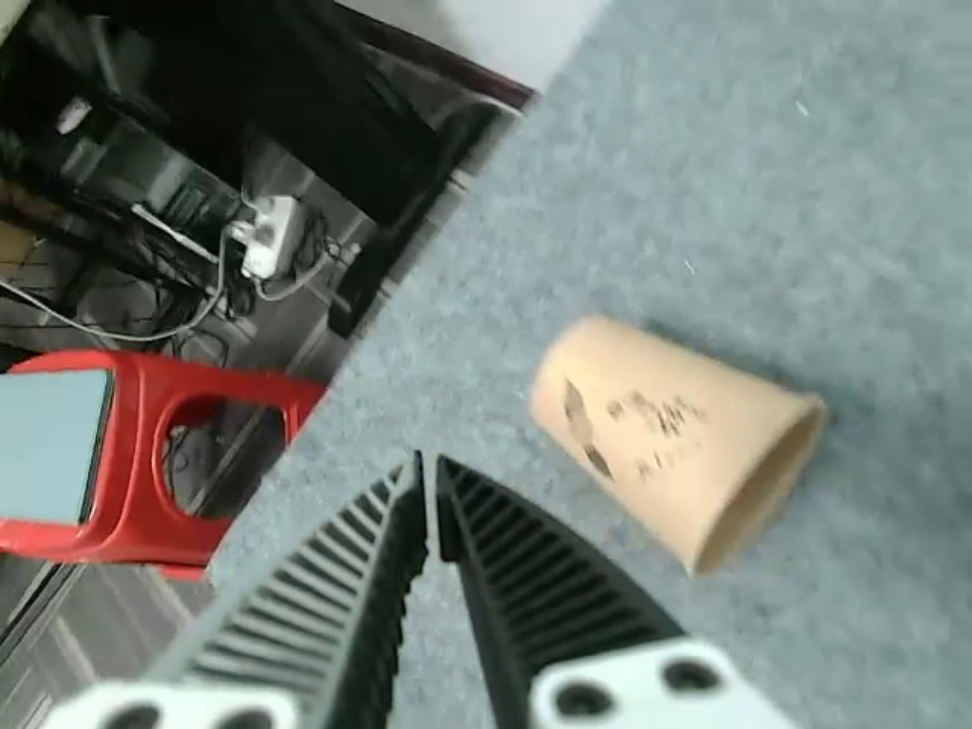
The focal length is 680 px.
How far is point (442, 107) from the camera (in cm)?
148.0
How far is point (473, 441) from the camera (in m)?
0.314
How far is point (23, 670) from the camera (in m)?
1.746
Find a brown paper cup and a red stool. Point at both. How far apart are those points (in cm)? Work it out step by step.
Brown paper cup: at (700, 447), depth: about 22.1 cm
Red stool: at (160, 394), depth: about 101.2 cm
Gap in the image plane: about 54.6 cm
Depth gap = 101.2 - 22.1 = 79.1 cm
Total distance = sqrt(gap in the image plane^2 + depth gap^2) = sqrt(54.6^2 + 79.1^2) = 96.1 cm
